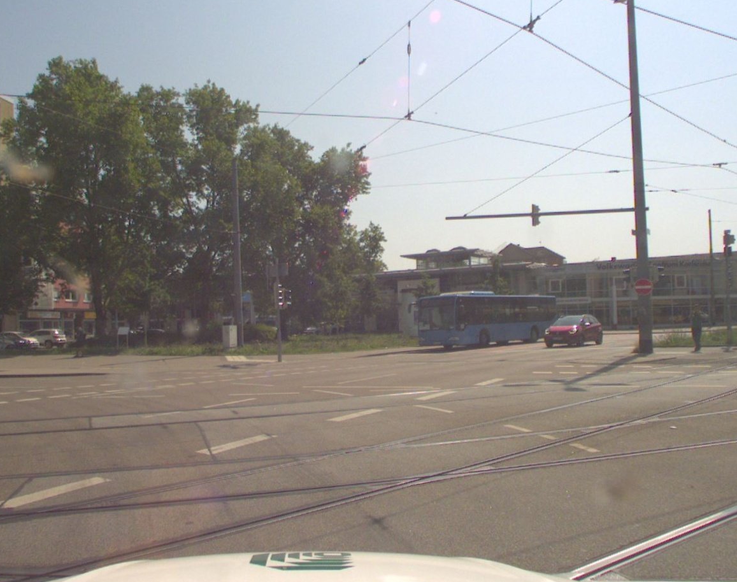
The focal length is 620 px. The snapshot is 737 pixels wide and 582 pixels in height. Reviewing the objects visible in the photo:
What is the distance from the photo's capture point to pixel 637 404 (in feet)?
35.7

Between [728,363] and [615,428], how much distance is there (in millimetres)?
12110

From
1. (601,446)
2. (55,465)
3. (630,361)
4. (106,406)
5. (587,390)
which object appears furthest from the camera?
(630,361)

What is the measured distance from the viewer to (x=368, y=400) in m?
11.7

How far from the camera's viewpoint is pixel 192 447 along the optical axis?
7.47m

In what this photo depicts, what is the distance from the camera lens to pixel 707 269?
7421cm

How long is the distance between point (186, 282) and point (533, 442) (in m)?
47.7

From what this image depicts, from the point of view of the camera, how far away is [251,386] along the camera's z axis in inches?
575

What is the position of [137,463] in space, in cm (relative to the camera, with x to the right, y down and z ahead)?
(-264, 193, 667)

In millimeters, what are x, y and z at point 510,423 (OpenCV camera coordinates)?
(1976, 1884, 9096)

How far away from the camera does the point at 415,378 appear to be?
15.9 m

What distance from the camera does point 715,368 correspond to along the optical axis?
17.6 meters

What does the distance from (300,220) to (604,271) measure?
38761mm

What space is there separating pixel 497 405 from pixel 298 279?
38533mm

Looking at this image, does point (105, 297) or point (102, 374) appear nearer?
point (102, 374)

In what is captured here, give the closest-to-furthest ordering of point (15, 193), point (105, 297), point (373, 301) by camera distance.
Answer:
point (15, 193)
point (105, 297)
point (373, 301)

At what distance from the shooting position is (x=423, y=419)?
9389 millimetres

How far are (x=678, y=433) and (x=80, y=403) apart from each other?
1038cm

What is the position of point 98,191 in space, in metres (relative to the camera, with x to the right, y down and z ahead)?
(-17.20, -6.20, 37.55)

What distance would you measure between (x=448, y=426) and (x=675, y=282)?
7006 cm

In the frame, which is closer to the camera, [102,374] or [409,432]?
[409,432]

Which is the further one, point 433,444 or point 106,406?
point 106,406

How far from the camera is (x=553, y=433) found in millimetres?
8296
